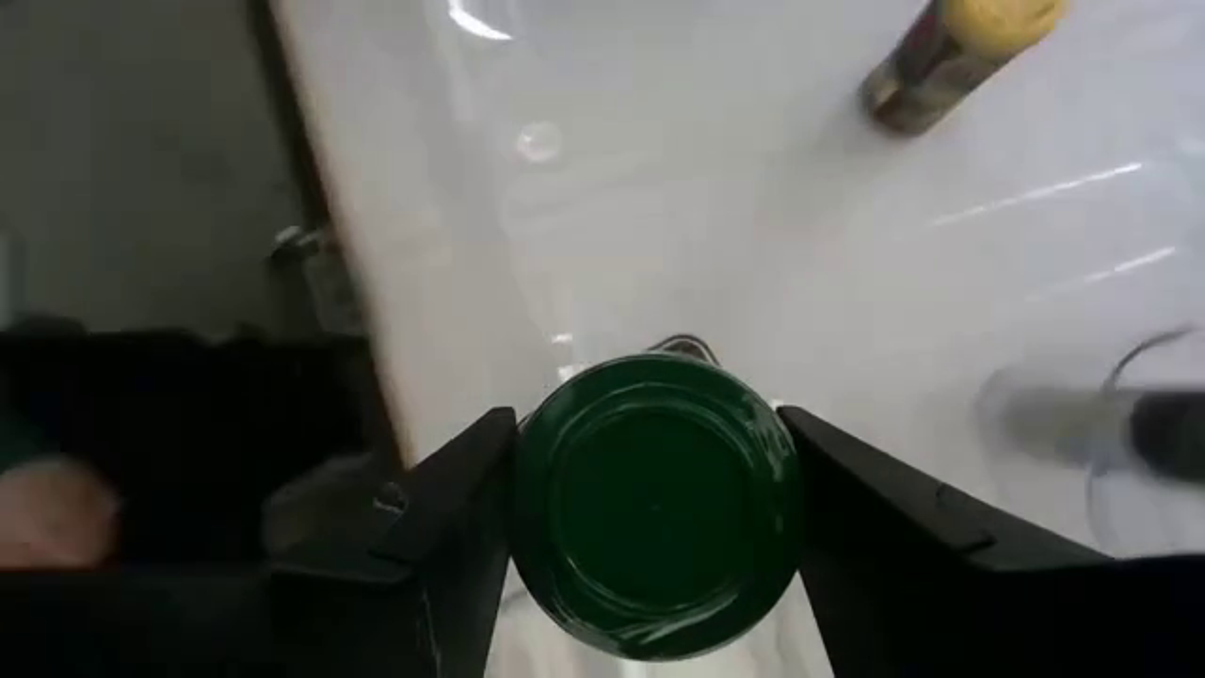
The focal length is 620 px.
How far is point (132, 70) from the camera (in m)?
0.391
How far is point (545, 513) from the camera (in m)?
0.089
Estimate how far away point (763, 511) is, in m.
0.087
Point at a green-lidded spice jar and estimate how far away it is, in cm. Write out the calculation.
Pixel: (656, 503)
Edges: (511, 504), (803, 504)
Span in pixels = 803 - 511 = 292 px
True span ≈ 4.3 cm
Distance = focal length * true span / span in pixels = 620 * 4.3 / 292 = 9.1 cm
